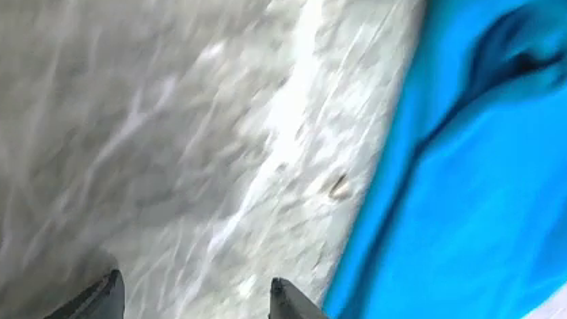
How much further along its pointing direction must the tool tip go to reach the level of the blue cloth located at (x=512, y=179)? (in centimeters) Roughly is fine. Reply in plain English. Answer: About 8 centimeters.
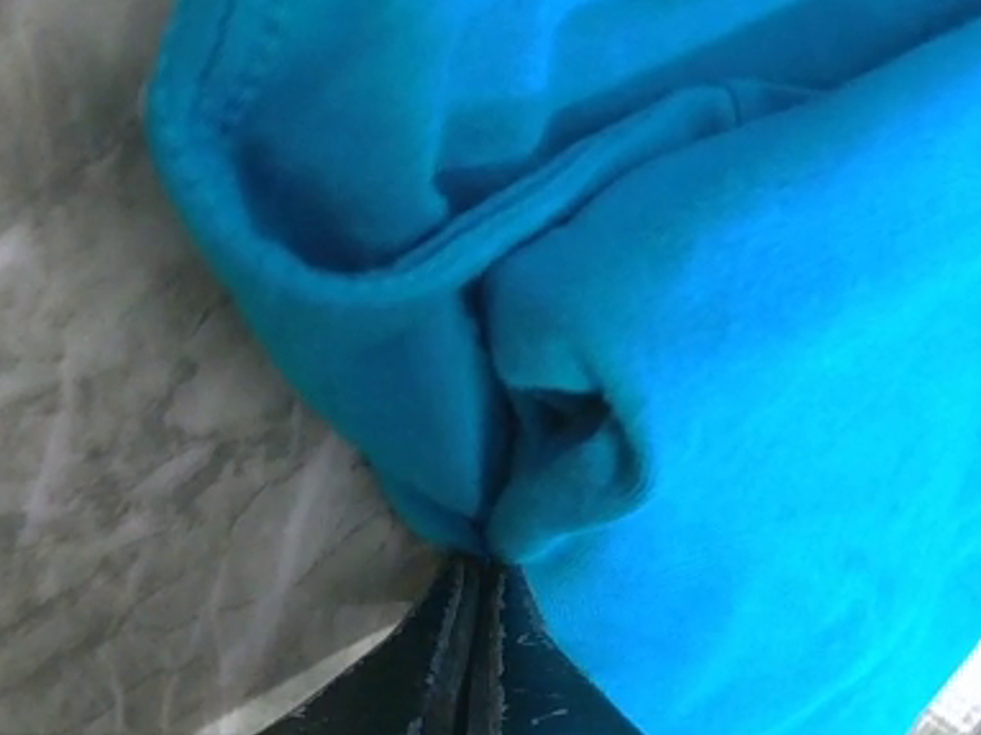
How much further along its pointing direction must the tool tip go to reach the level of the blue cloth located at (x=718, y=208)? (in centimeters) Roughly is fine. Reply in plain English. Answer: About 1 centimeter.
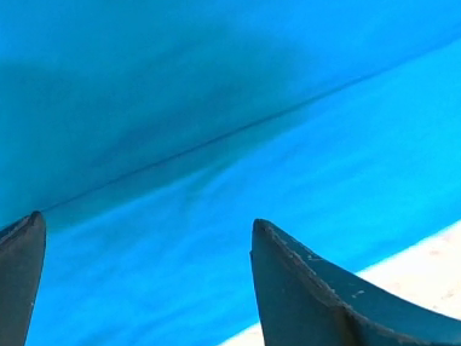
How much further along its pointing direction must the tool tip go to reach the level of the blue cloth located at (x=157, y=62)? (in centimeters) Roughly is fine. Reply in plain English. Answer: About 4 centimeters.
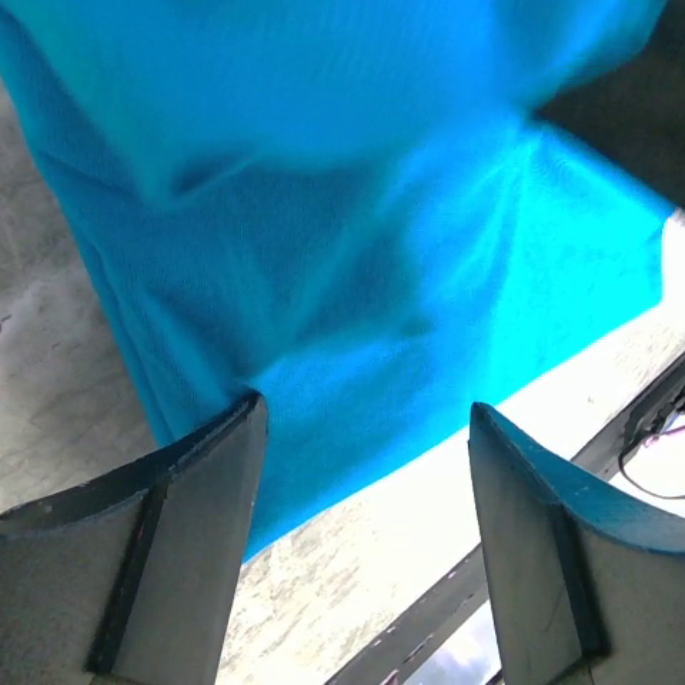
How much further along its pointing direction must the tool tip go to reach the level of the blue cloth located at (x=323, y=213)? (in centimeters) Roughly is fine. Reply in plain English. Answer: About 2 centimeters.
